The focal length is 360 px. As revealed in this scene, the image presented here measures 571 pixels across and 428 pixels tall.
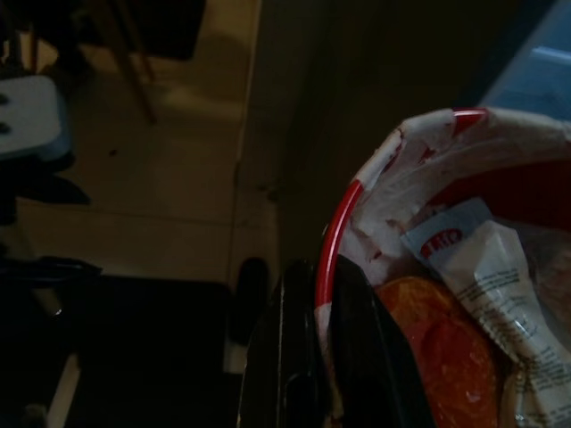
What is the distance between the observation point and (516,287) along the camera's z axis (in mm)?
119

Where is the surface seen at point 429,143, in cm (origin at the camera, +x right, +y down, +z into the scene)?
(3.8, -1.8, 9.4)

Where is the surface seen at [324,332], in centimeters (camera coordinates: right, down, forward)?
(0.8, 2.5, 7.4)

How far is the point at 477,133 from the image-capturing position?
9.8 cm

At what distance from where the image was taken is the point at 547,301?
0.133 m

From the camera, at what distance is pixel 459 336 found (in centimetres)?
12.0

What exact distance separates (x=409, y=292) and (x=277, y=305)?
0.066 metres

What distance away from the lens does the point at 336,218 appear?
82 millimetres

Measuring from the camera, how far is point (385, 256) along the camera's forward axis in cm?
13.2

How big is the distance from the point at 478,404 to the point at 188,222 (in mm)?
929

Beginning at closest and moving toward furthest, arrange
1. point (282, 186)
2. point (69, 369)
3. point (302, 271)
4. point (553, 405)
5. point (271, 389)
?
point (271, 389)
point (302, 271)
point (553, 405)
point (69, 369)
point (282, 186)

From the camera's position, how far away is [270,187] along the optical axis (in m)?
1.088

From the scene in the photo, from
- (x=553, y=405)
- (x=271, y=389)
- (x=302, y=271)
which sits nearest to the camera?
(x=271, y=389)

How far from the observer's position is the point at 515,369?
11.7 centimetres

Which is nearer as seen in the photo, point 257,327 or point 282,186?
point 257,327

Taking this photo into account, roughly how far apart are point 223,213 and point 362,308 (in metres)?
0.965

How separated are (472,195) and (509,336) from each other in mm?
50

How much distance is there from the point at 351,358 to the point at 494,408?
8.2cm

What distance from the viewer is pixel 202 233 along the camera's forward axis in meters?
0.969

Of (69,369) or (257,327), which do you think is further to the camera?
(69,369)

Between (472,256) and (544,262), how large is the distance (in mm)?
37

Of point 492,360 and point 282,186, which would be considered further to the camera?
point 282,186

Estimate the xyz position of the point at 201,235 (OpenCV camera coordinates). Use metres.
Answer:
(-0.226, 0.067, 0.963)
